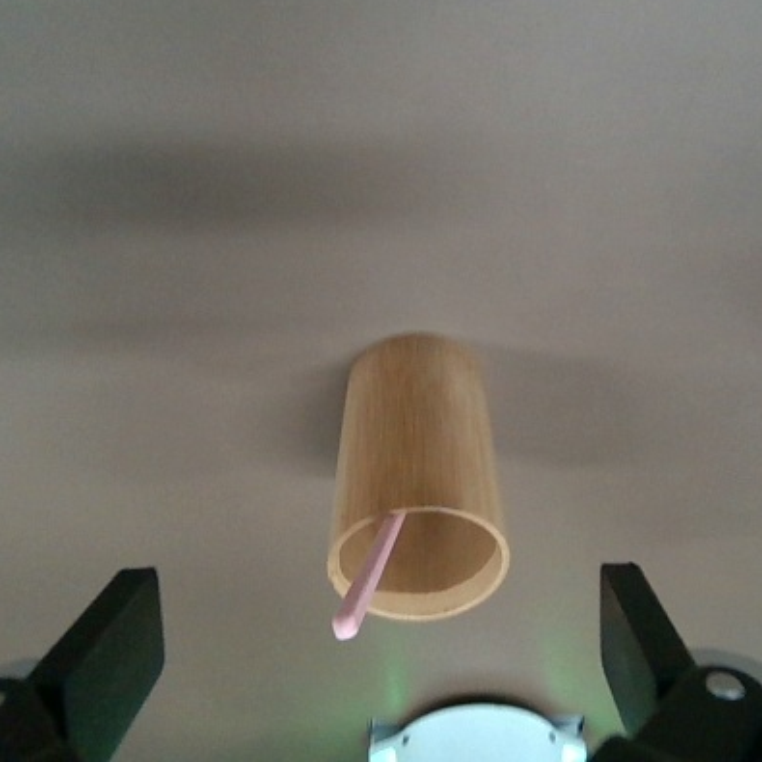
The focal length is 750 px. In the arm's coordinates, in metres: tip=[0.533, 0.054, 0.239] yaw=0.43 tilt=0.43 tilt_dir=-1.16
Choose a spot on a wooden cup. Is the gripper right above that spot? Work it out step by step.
Wooden cup: pixel (417, 433)
Going straight down, the gripper lands at: (410, 172)
Offset right in the image ≈ 0.003 m
Offset up in the image ≈ -0.098 m
Image right, in the arm's axes = (cos(yaw), sin(yaw)) = (cos(0.43), sin(0.43)) = (0.909, 0.417)
Image up, in the arm's axes = (-sin(yaw), cos(yaw)) = (-0.417, 0.909)
Move = offset right × image right + offset up × image up = 0.003 × (0.909, 0.417) + (-0.098) × (-0.417, 0.909) = (0.044, -0.088) m
New position = tip + move = (0.533, 0.054) + (0.044, -0.088) = (0.577, -0.034) m
Distance to move = √(0.044² + (-0.088)²) = 0.098 m
Lined up (within 0.02 m)? 0.098 ≥ 0.02, so no
